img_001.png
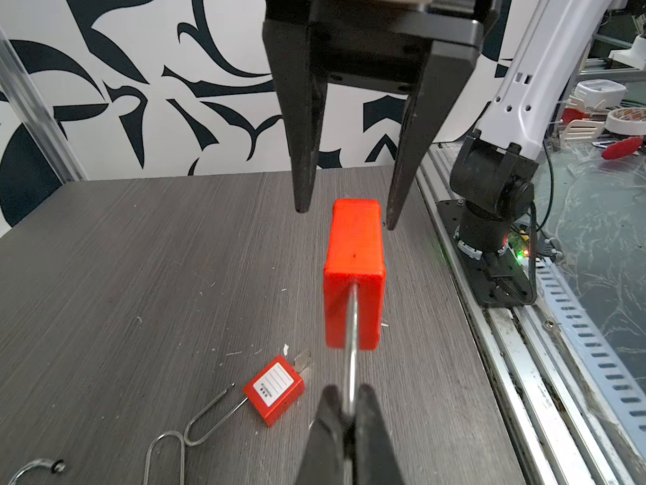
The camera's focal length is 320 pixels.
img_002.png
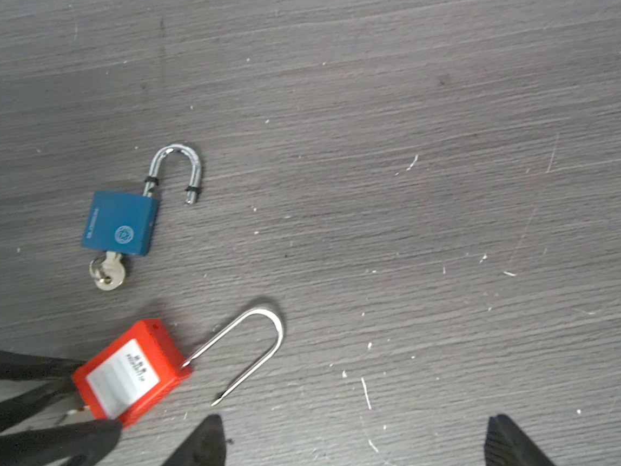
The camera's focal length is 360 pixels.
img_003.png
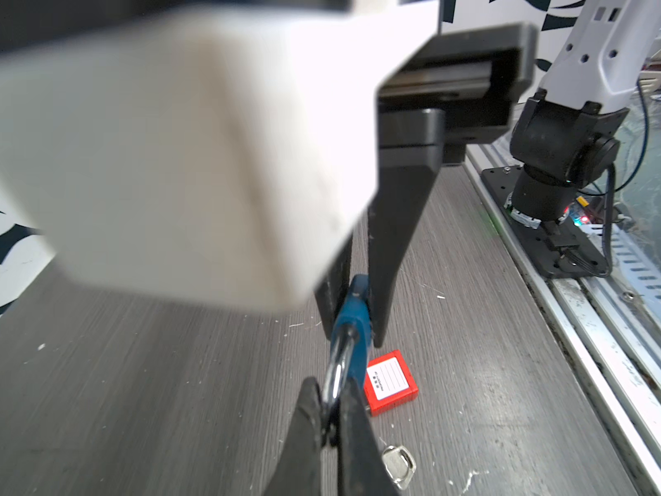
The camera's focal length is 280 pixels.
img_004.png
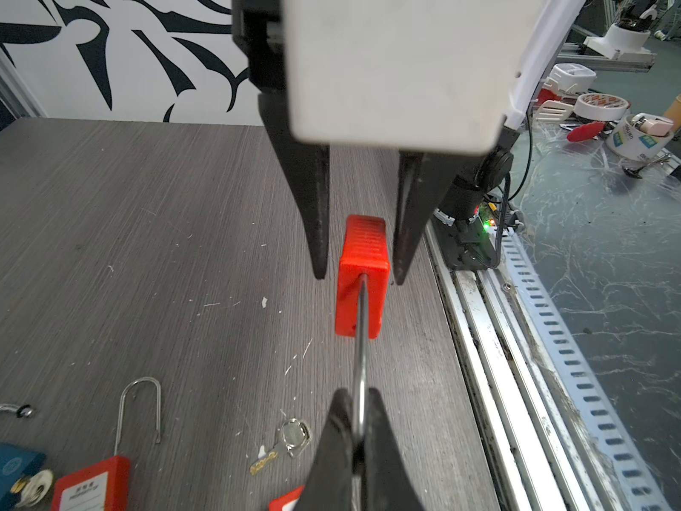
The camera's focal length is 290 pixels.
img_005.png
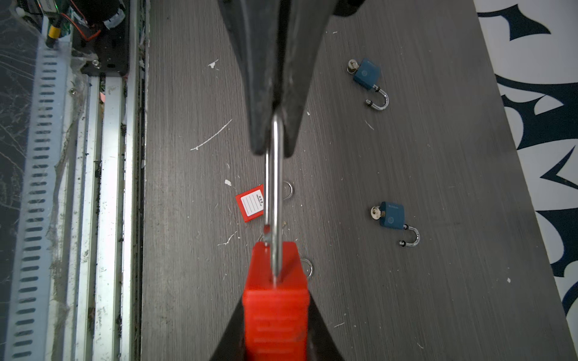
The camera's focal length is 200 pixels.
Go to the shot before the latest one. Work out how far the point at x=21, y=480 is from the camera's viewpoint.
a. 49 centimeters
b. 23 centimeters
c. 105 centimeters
b. 23 centimeters

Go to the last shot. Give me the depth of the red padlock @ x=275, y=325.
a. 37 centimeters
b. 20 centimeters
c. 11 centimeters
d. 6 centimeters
d. 6 centimeters

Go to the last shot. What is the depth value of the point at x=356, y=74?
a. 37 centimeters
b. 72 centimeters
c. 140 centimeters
a. 37 centimeters

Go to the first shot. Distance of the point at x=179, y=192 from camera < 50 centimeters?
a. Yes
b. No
b. No

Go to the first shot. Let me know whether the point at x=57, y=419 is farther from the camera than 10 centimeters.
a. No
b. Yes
b. Yes

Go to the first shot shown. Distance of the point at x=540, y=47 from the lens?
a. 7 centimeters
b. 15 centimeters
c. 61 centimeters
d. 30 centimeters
d. 30 centimeters

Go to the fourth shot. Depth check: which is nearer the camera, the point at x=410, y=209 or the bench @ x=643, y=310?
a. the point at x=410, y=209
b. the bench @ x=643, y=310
a. the point at x=410, y=209

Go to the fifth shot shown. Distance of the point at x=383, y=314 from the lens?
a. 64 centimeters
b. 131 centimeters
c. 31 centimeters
c. 31 centimeters

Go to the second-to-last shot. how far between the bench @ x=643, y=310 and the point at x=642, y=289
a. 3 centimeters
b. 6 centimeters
a. 3 centimeters

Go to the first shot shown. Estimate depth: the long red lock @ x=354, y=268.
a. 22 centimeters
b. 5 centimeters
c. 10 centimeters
c. 10 centimeters

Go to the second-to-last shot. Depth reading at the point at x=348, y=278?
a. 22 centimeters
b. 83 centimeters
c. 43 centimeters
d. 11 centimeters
d. 11 centimeters

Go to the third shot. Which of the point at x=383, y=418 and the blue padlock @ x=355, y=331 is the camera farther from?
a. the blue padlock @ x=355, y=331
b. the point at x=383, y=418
b. the point at x=383, y=418

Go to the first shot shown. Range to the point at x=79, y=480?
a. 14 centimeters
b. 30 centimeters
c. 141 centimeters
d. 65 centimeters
b. 30 centimeters

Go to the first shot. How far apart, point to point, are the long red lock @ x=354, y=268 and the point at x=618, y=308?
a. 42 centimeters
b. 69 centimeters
a. 42 centimeters

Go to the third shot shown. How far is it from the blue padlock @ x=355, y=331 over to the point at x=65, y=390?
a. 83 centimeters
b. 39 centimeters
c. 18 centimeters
b. 39 centimeters

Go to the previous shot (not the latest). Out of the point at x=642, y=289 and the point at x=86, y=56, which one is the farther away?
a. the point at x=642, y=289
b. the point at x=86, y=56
b. the point at x=86, y=56

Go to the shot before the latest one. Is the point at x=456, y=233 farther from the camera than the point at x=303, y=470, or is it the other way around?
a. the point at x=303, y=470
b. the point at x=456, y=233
b. the point at x=456, y=233

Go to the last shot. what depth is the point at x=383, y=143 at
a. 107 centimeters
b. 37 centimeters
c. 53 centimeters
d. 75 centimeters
b. 37 centimeters

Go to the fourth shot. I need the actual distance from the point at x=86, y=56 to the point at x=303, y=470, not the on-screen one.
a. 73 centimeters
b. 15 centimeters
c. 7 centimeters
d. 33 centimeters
a. 73 centimeters

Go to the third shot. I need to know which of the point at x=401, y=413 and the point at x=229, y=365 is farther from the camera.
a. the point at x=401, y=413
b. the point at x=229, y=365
b. the point at x=229, y=365

